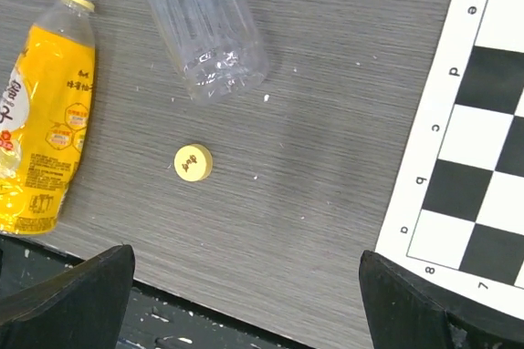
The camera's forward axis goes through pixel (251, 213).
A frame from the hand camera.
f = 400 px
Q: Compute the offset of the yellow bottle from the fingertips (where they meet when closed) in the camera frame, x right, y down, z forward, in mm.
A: (-178, -67, 175)
